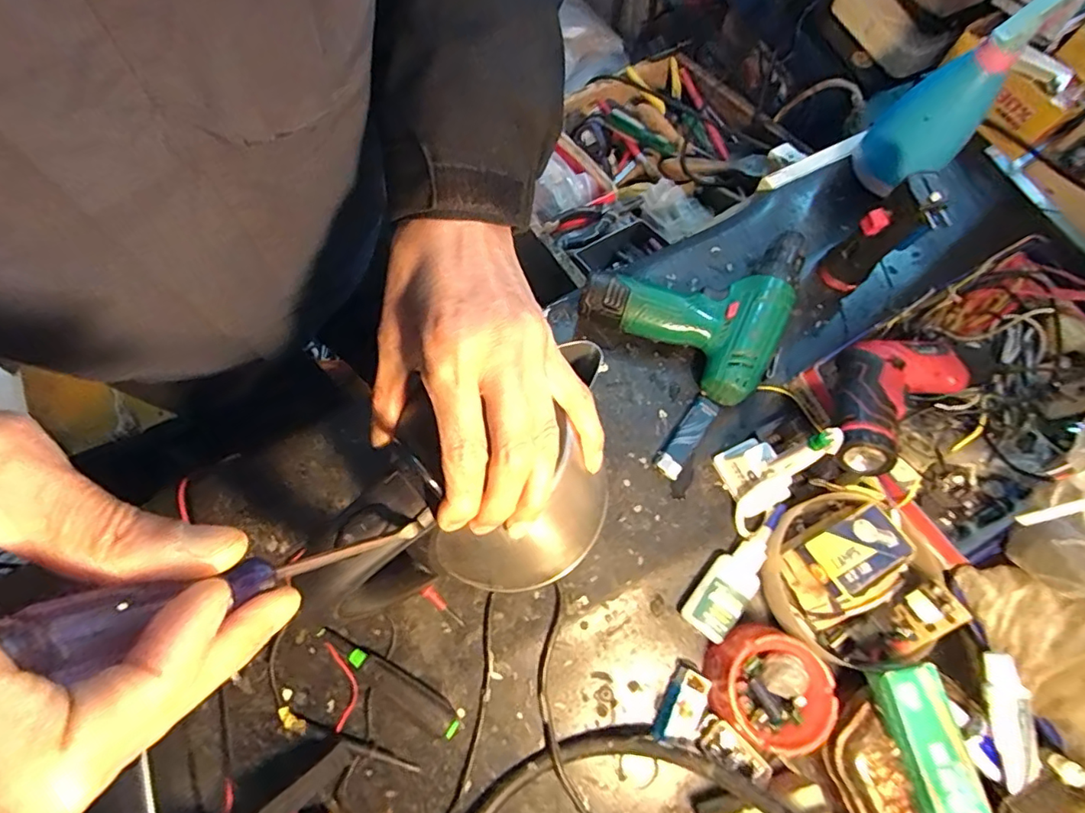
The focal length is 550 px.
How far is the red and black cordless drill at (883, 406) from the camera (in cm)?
44.2
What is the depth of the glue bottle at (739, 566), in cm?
45.1
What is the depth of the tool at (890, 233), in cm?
48.8
